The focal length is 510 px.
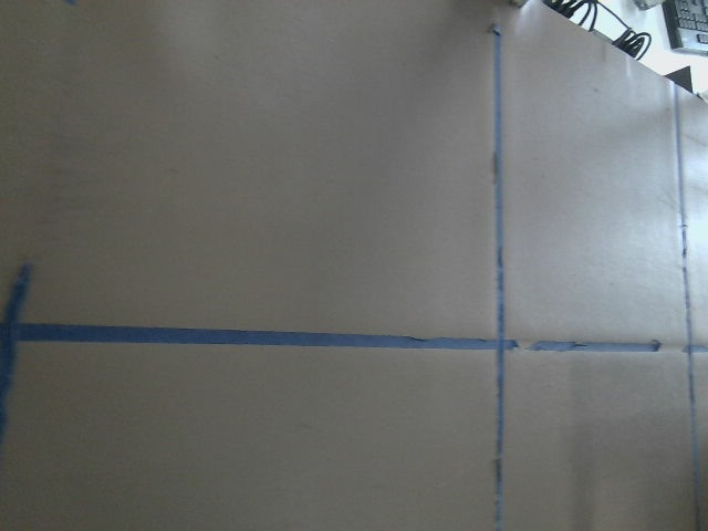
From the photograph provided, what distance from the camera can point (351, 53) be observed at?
1.435 feet

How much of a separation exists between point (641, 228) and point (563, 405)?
280 millimetres

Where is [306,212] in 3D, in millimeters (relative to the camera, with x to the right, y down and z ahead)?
(-37, -43, 396)

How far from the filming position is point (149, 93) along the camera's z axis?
1.113ft

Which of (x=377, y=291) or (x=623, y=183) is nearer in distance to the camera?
(x=377, y=291)

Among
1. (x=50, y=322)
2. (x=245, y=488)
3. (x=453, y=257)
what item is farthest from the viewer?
(x=453, y=257)

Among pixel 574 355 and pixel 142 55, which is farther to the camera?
pixel 574 355

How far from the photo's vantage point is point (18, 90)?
0.297 m

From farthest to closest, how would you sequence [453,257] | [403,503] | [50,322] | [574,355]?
[574,355]
[453,257]
[403,503]
[50,322]

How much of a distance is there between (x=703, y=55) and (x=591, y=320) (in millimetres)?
837

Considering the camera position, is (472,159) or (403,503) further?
(472,159)

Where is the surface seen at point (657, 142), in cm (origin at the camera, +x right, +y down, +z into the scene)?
(42.8, -17.8, 72.4)

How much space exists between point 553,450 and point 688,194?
0.478 meters

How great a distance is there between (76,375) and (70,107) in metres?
0.161

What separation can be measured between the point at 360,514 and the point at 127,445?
18.3 cm

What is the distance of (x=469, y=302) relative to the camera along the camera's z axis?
0.483m

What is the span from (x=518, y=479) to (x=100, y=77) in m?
0.484

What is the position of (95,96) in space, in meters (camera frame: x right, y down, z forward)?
(-0.161, -0.107, 0.320)

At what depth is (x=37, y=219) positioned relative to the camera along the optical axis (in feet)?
0.969

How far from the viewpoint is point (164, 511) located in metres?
0.316

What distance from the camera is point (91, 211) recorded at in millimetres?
312

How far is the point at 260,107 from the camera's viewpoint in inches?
15.09

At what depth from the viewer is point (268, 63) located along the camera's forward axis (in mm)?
392
